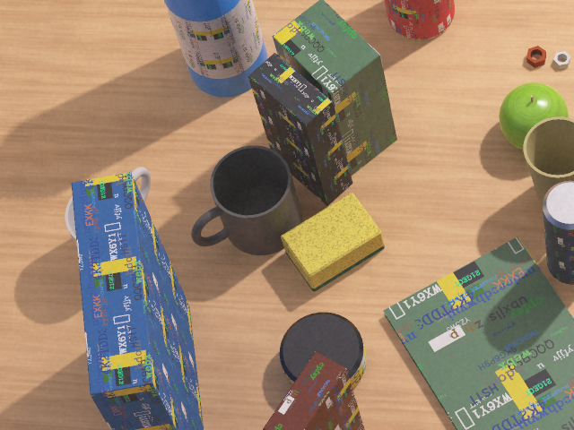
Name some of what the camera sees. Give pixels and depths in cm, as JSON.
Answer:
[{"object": "can", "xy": [326, 341], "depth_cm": 216.3}, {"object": "box", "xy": [342, 78], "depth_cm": 213.6}]

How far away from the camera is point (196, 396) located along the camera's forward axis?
216.8 cm

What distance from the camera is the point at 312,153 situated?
2171 mm

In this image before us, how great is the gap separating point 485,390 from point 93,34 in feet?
2.03

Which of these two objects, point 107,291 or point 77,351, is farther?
point 77,351

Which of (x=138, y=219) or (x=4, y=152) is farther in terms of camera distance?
(x=4, y=152)

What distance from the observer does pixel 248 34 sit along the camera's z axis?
2275mm

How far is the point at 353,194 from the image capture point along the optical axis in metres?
2.23

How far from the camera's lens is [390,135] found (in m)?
2.28

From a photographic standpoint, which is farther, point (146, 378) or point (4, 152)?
point (4, 152)

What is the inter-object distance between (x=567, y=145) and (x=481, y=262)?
14.8cm

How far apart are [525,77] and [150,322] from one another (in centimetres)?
58.8

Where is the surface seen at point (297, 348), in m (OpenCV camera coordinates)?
(0.010, 0.133, 2.165)

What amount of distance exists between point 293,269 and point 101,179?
0.33 metres

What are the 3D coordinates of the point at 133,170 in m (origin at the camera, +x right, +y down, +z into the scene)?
(-0.160, -0.046, 2.246)

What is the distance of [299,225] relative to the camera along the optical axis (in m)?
2.22

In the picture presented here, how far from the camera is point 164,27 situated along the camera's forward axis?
240.3cm

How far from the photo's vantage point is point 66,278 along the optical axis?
2.28 meters
